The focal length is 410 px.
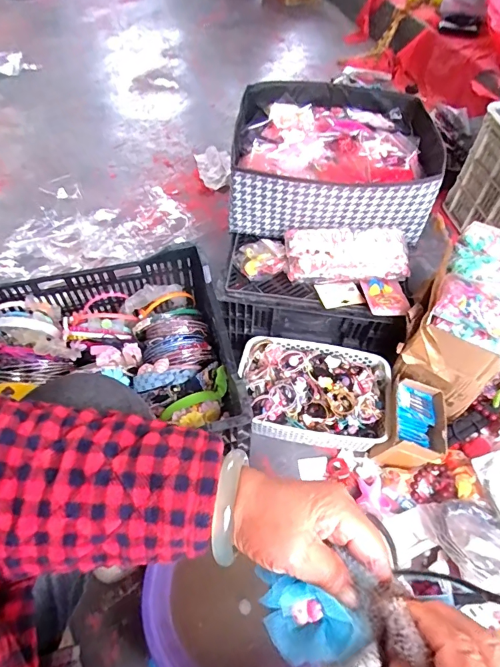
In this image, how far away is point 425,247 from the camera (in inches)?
47.25

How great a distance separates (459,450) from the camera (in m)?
0.821

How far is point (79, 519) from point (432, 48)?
1.905m

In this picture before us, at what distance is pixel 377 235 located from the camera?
79.8 cm

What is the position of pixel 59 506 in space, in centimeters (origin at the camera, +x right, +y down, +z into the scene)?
(-12.0, 10.9, 25.8)

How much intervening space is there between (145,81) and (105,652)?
177.5cm

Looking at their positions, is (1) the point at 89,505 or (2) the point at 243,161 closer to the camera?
(1) the point at 89,505

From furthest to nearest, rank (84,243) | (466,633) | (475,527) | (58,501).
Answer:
(84,243)
(475,527)
(58,501)
(466,633)

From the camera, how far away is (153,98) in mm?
1594

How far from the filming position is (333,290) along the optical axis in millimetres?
825

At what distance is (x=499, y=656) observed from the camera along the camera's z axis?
0.201 m

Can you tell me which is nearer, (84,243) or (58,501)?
(58,501)

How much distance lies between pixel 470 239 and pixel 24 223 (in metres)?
1.123

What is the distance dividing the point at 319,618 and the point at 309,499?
0.239 ft

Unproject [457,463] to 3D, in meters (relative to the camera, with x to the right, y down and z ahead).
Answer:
(0.404, 0.254, 0.800)

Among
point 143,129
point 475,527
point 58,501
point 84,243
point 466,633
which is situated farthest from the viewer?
point 143,129

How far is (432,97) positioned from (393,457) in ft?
4.630

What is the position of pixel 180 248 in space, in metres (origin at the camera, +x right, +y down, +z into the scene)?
(-0.137, -0.167, 0.807)

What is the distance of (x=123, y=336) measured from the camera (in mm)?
846

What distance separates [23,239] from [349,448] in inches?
39.79

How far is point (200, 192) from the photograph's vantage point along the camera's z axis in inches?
50.72

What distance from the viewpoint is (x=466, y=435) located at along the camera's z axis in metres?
0.833

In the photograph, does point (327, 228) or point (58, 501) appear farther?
point (327, 228)
